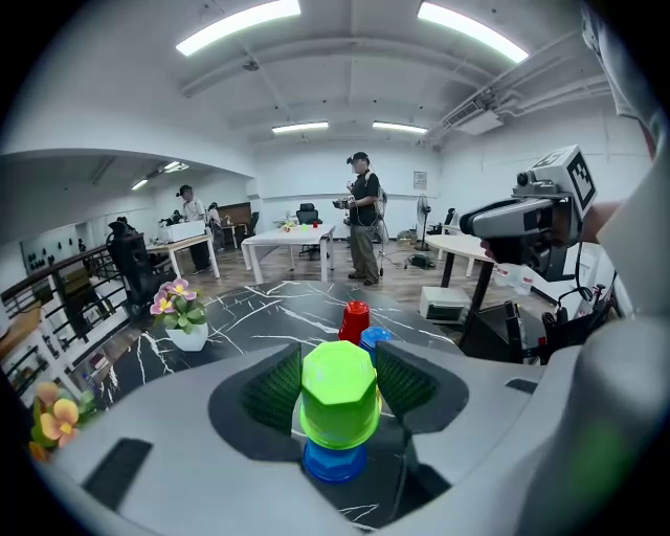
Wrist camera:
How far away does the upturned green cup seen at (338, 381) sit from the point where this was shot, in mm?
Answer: 77 millimetres or so.
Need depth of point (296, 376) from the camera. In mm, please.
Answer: Roughly 80 millimetres from the viewpoint.
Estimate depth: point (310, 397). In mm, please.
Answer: Its depth is about 75 millimetres.
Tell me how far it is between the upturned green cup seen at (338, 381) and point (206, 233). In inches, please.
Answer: ~123.3 inches
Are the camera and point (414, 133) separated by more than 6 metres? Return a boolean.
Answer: False
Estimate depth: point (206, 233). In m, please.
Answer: Roughly 2.221 metres from the viewpoint.
